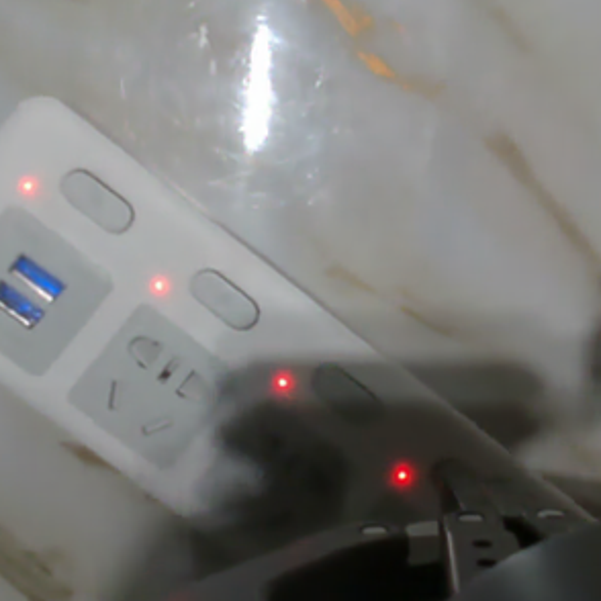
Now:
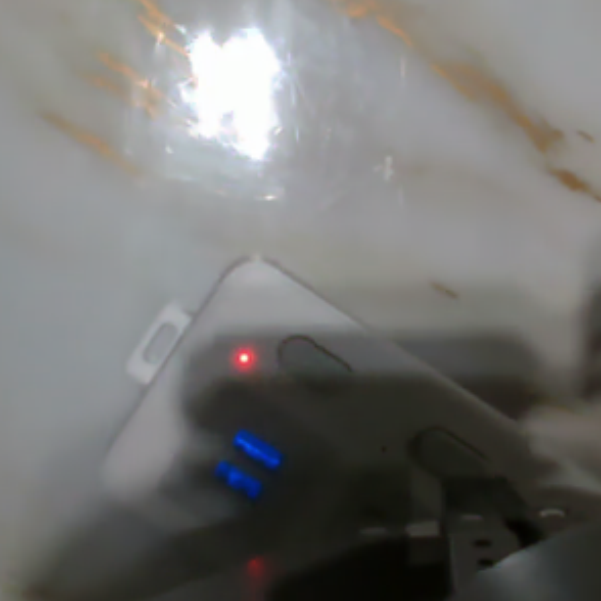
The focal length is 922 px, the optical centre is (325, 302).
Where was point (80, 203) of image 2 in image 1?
out of view
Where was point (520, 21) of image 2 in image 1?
out of view
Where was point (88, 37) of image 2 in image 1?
out of view
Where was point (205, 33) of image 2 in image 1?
out of view
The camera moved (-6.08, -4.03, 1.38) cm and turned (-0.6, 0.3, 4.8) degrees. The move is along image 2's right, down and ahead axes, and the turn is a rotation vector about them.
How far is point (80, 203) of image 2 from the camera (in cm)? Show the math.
Match in image 1: out of view, so can't triangulate
Depth ≈ 25.0 cm
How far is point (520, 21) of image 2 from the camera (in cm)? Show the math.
Match in image 1: out of view, so can't triangulate
Depth ≈ 25.7 cm
